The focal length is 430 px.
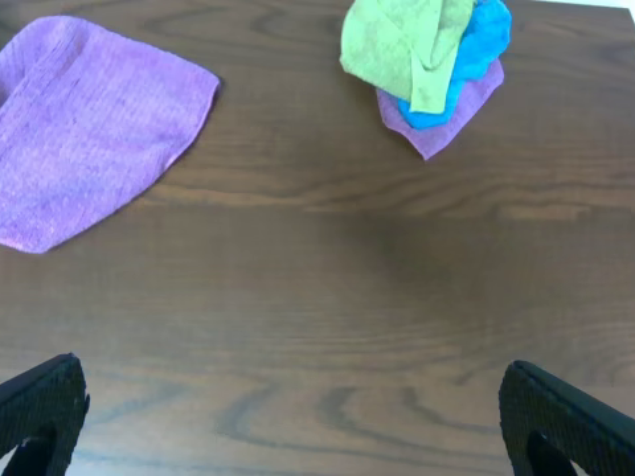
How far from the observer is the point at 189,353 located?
0.393 metres

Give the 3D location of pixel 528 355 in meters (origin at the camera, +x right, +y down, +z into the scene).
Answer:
(0.212, 0.118, 0.446)

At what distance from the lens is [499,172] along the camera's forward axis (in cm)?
52.0

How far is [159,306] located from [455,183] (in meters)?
0.351

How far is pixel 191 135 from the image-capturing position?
46.5 cm

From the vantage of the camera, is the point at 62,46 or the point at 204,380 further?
the point at 62,46

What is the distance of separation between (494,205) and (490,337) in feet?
0.496

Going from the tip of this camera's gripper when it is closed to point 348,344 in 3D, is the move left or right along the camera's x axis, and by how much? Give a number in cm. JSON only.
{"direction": "right", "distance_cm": 3.6}

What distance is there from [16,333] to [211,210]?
21.3cm

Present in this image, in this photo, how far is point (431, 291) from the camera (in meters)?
0.453

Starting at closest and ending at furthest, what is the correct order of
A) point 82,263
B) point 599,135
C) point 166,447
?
point 166,447 → point 82,263 → point 599,135

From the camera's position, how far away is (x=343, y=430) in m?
0.392

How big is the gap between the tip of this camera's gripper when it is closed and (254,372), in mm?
320

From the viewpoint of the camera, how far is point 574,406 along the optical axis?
0.249 ft

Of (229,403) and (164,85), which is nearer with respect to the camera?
(229,403)

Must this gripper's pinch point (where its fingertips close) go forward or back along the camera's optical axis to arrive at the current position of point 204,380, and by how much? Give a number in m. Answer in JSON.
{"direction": "forward", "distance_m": 0.292}

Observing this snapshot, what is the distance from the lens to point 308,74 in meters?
0.527

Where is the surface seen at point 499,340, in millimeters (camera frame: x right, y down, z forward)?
(183, 104, 447)

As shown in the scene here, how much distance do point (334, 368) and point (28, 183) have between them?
35.7cm

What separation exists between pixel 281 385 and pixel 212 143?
268mm

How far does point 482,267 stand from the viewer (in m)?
0.472

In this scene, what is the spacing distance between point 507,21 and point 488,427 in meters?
0.457

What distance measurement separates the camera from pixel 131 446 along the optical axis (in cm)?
35.9

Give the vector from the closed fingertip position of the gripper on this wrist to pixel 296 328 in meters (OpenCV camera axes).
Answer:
(-0.014, 0.054, 0.322)

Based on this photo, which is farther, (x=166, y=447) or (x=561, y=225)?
(x=561, y=225)

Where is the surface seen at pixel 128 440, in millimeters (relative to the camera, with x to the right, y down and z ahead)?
(-163, 176, 360)

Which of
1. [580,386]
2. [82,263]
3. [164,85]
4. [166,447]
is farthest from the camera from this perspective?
[164,85]
